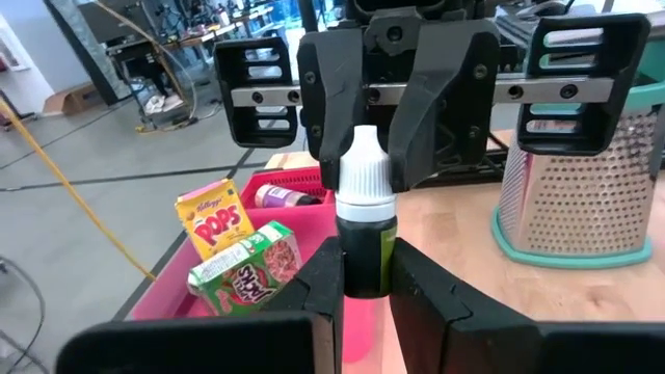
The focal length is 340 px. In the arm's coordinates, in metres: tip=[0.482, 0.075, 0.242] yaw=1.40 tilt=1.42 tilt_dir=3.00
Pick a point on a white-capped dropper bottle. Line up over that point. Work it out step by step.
White-capped dropper bottle: at (364, 195)
Where the gripper would land: (366, 249)
Error right in the picture ≈ 0.002 m
Error up in the picture ≈ -0.008 m (measured parallel to the ground, though from here the point appears above the landing spot)
Picture right, in the arm's axes = (cos(yaw), sin(yaw)) = (cos(1.40), sin(1.40)) = (0.170, 0.985)
Picture up, in the arm's axes = (-sin(yaw), cos(yaw)) = (-0.985, 0.170)
Move = error right × picture right + error up × picture up = 0.002 × (0.170, 0.985) + (-0.008) × (-0.985, 0.170) = (0.008, 0.001) m
Goal = tip + move = (0.482, 0.075) + (0.008, 0.001) = (0.490, 0.076) m
Distance to move = √(0.008² + 0.001²) = 0.008 m
Lined up already (within 0.02 m)? 0.008 < 0.02, so yes
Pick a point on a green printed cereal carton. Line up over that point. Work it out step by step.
Green printed cereal carton: at (245, 273)
Where the gripper would land: (366, 249)
Error right in the picture ≈ -0.150 m
Error up in the picture ≈ 0.199 m (measured parallel to the ground, though from here the point appears below the landing spot)
Picture right, in the arm's axes = (cos(yaw), sin(yaw)) = (cos(1.40), sin(1.40)) = (0.170, 0.985)
Picture up, in the arm's axes = (-sin(yaw), cos(yaw)) = (-0.985, 0.170)
Move = error right × picture right + error up × picture up = -0.150 × (0.170, 0.985) + 0.199 × (-0.985, 0.170) = (-0.222, -0.114) m
Goal = tip + move = (0.482, 0.075) + (-0.222, -0.114) = (0.260, -0.039) m
Distance to move = √((-0.222)² + (-0.114)²) = 0.250 m
Lined up already (within 0.02 m)? 0.250 ≥ 0.02, so no
